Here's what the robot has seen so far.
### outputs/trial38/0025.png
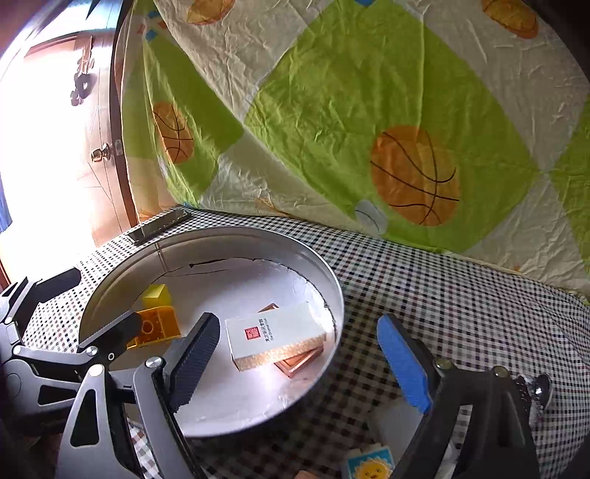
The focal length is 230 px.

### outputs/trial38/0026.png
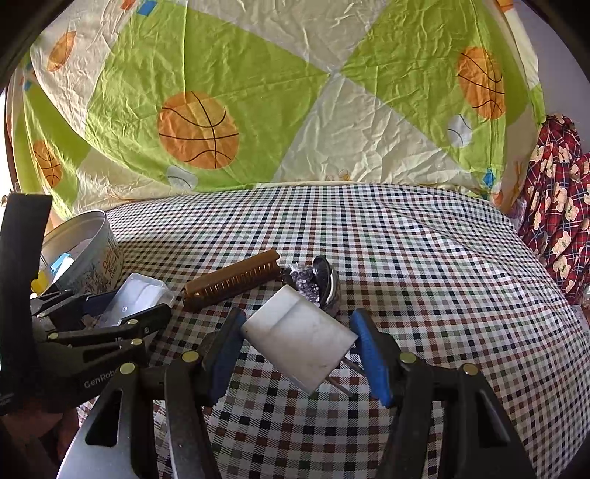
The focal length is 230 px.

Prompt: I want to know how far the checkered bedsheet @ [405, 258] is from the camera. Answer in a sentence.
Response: The camera is separated from the checkered bedsheet @ [405, 258] by 0.238 metres.

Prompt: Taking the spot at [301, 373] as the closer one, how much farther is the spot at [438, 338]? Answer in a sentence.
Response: Relative to the camera, the spot at [438, 338] is deeper than the spot at [301, 373] by 0.062 metres.

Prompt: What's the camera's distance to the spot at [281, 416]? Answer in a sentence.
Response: In this image, the depth of the spot at [281, 416] is roughly 0.117 metres.

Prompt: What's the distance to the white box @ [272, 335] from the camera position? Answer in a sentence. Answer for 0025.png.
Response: The distance from the camera to the white box @ [272, 335] is 0.171 metres.

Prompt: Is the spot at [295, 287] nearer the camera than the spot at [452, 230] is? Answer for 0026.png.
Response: yes

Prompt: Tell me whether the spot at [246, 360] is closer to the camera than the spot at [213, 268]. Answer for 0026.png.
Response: yes

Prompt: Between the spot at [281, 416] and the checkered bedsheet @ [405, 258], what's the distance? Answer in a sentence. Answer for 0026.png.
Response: The Euclidean distance from the spot at [281, 416] to the checkered bedsheet @ [405, 258] measures 0.205 metres.

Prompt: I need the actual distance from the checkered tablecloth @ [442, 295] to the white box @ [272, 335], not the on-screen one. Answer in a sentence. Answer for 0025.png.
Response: The distance from the checkered tablecloth @ [442, 295] to the white box @ [272, 335] is 0.248 metres.

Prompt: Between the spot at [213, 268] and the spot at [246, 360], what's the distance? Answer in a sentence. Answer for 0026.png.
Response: The spot at [213, 268] and the spot at [246, 360] sit about 0.122 metres from each other.

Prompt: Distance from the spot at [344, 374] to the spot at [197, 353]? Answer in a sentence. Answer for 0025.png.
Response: As the crow flies, the spot at [197, 353] to the spot at [344, 374] is 0.154 metres.

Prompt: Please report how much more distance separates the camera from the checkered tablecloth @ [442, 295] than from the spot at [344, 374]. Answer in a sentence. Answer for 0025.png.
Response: The extra depth of the checkered tablecloth @ [442, 295] over the spot at [344, 374] is 0.084 metres.

